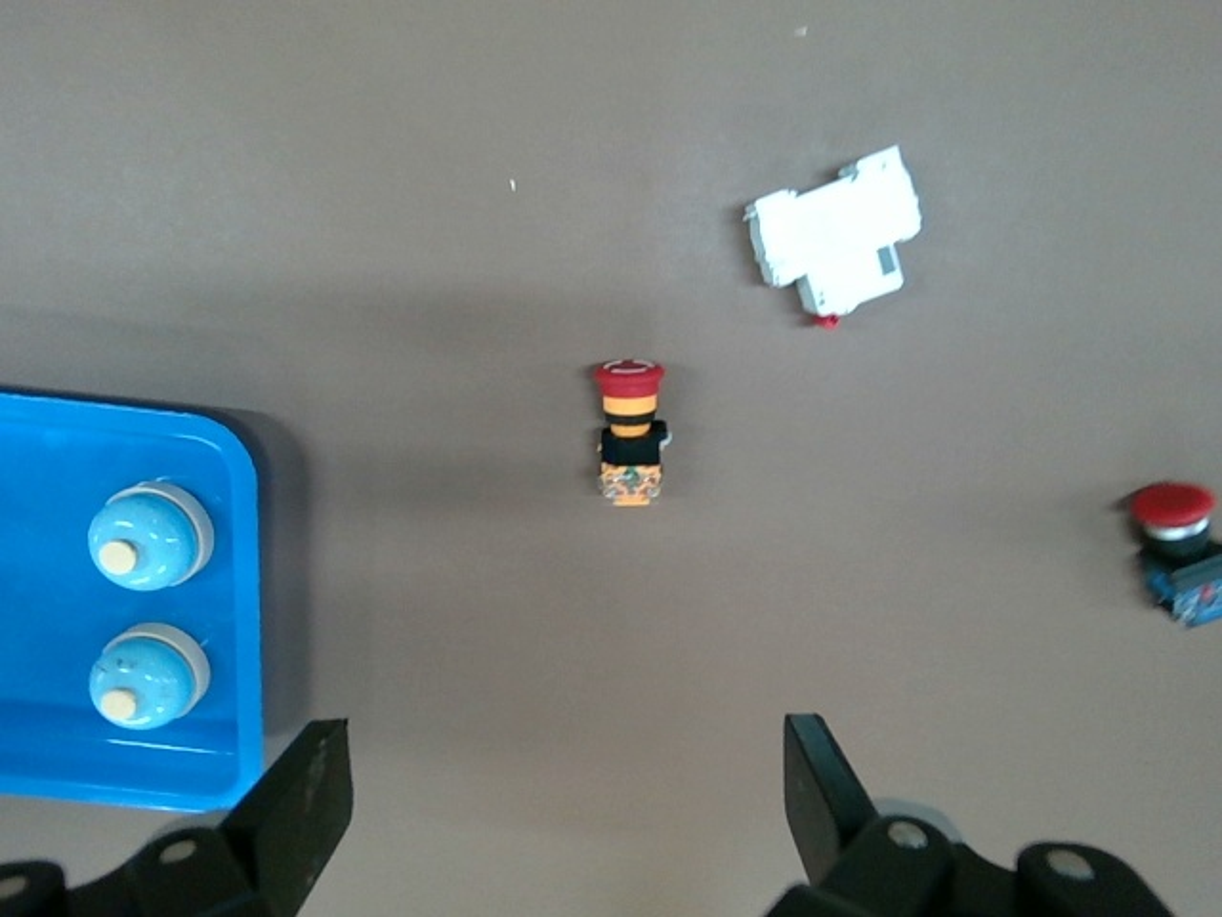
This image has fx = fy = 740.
Is it the blue plastic tray or the white plastic breaker block that's farther from the camera? Reply in plain English.
Between the blue plastic tray and the white plastic breaker block, the one lying at greater depth is the blue plastic tray.
Find the true width of the white plastic breaker block. Answer in centimeters. Reply in plain English.
In reality, the white plastic breaker block is 8.3 cm wide.
Roughly how far is the blue plastic tray at pixel (226, 572) from the red-capped orange pushbutton switch at pixel (631, 432) in the actual scene? Answer in centimeters. Reply in plain English.
The direct distance between the blue plastic tray and the red-capped orange pushbutton switch works out to 26.8 cm.
